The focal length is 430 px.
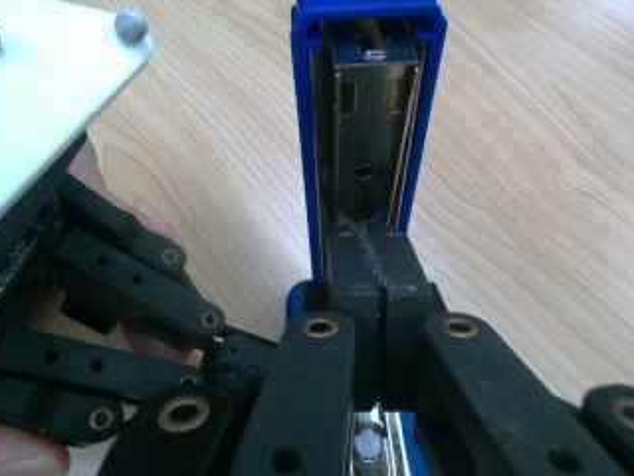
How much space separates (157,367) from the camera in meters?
0.12

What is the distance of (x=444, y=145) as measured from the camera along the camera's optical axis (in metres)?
0.22

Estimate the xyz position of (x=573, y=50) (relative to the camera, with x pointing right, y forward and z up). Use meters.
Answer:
(0.156, 0.255, 0.114)

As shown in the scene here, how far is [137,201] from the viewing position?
0.21 meters

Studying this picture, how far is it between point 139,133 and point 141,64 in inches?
6.43

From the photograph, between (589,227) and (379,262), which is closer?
(379,262)

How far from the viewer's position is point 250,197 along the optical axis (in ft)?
0.69

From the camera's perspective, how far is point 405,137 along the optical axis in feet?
0.29

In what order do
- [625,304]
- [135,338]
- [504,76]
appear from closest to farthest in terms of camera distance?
[135,338] < [625,304] < [504,76]

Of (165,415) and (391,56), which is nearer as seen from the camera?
(165,415)

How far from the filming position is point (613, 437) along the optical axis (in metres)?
0.05

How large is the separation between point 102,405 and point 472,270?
0.15 meters

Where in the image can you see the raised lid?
(367, 127)

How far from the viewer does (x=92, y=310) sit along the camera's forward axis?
0.453 feet

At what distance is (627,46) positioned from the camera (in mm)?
256

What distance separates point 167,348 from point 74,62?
0.09 metres

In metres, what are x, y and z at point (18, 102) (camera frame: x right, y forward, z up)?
(-0.044, 0.064, 0.020)

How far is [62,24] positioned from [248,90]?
17.8 centimetres
